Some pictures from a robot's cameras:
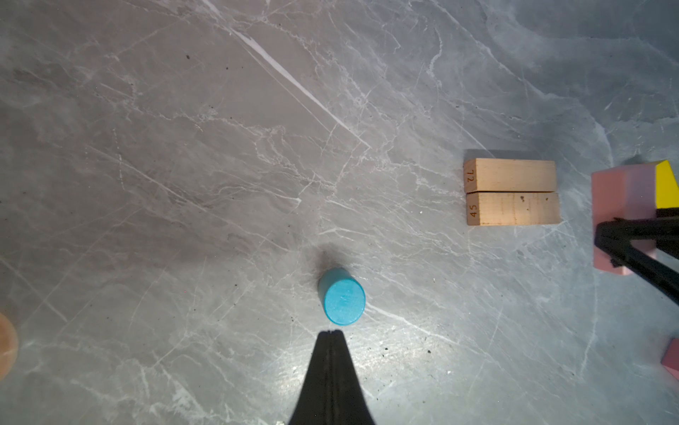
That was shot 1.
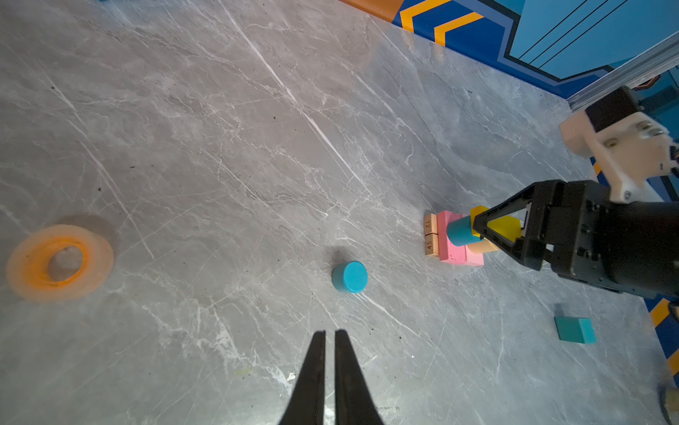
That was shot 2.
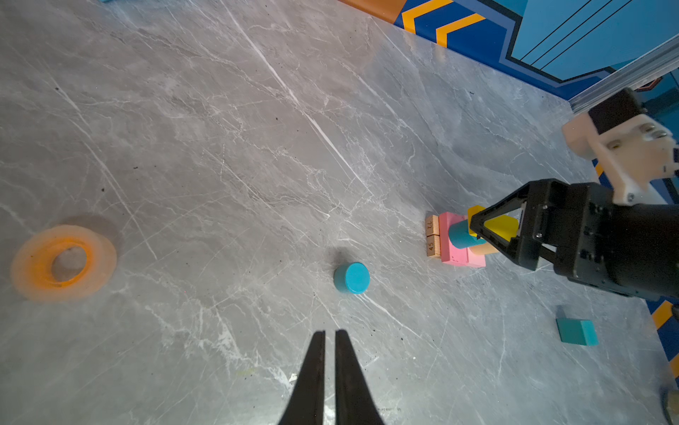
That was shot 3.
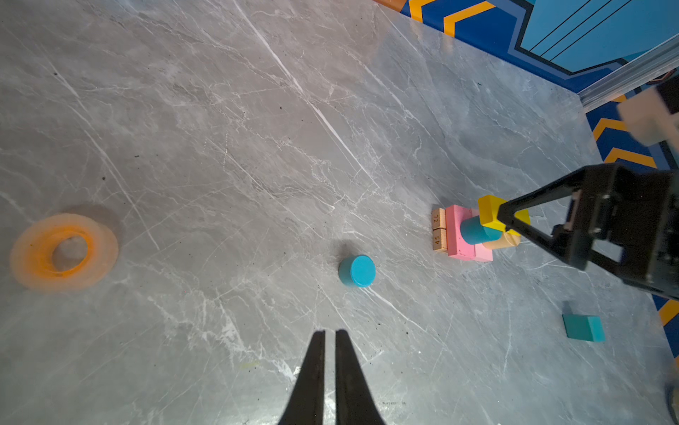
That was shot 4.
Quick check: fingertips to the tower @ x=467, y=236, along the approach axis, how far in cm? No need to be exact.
Approx. 17 centimetres.

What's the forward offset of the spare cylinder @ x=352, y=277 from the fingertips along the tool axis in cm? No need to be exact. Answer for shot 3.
Approx. 12 centimetres.

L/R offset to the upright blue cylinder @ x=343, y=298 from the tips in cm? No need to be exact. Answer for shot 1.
1 centimetre right.

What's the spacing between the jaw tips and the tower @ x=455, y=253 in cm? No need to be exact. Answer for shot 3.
Approx. 25 centimetres.

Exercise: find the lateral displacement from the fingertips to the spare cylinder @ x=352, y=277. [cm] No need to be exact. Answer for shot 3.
2 centimetres right.

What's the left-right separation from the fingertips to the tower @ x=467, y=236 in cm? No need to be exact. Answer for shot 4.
16 centimetres right.

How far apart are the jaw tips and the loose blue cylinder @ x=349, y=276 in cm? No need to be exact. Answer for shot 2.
Approx. 14 centimetres.

